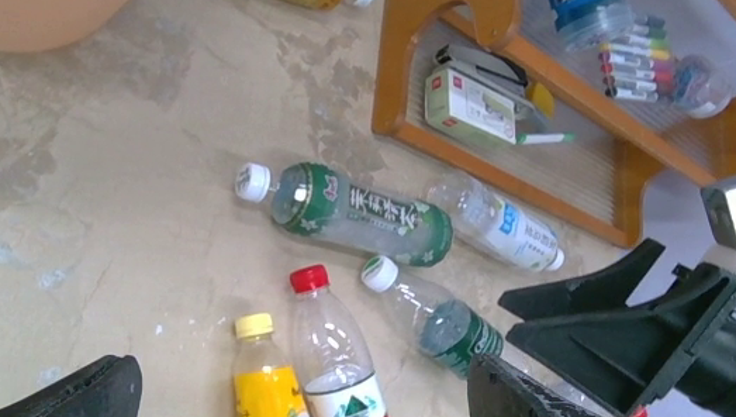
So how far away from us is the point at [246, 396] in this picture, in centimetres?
45.4 centimetres
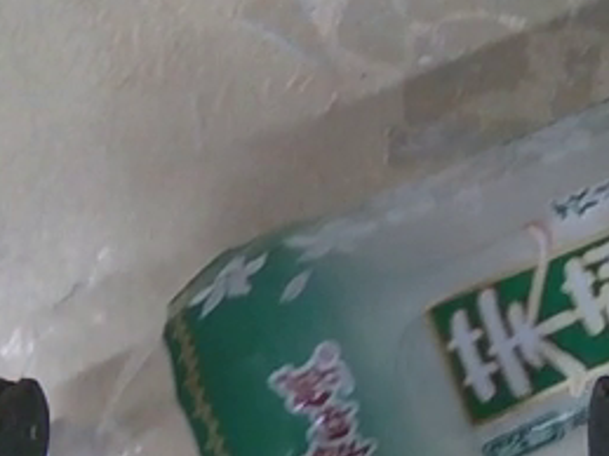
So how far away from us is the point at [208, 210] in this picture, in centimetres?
22.2 centimetres
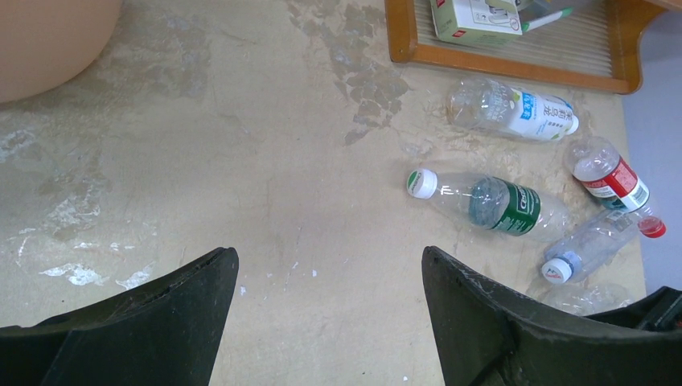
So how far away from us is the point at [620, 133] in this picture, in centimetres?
61.9 centimetres
